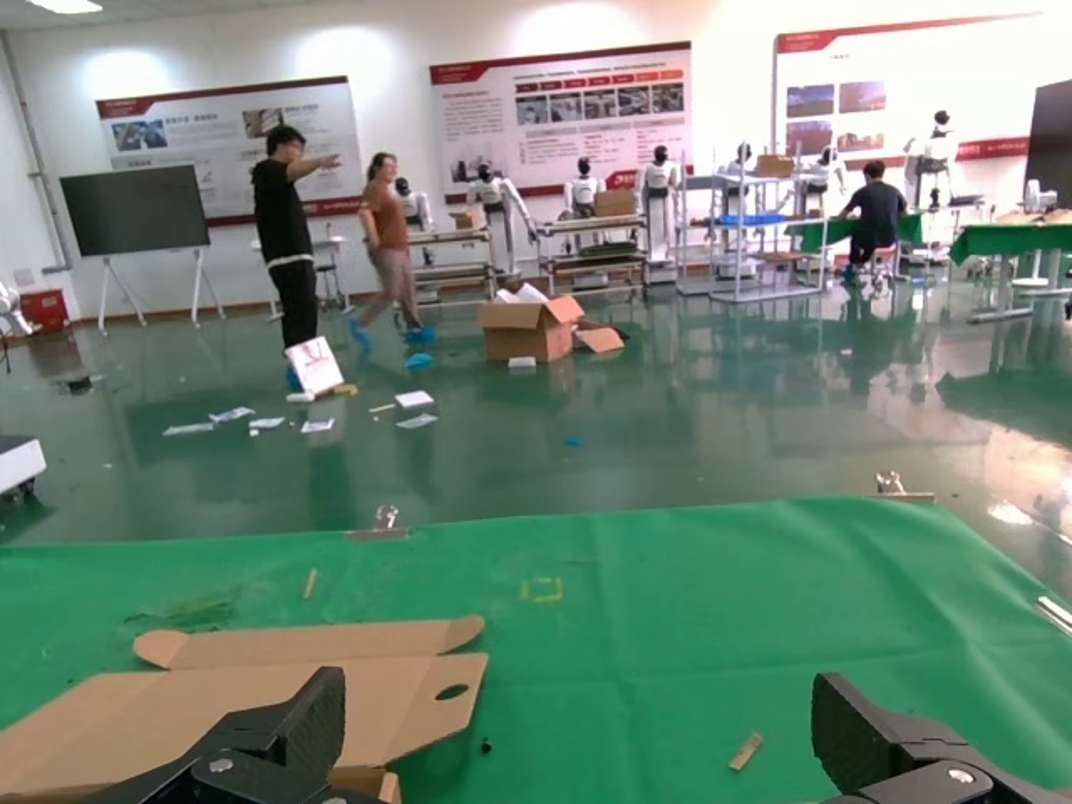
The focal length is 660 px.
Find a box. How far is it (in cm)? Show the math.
Location: (520, 330)
Edges: (485, 334), (570, 328)
Size in the image = √((570 − 485)² + (334 − 328)²) = 85 px
Physical size ≈ 58.1 cm
Depth = focal length × physical size ÷ size in the image = 660 × 58.1 ÷ 85 = 451.1 cm
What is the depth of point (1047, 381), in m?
3.668
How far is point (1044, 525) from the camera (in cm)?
225.4
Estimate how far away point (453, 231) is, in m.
6.523
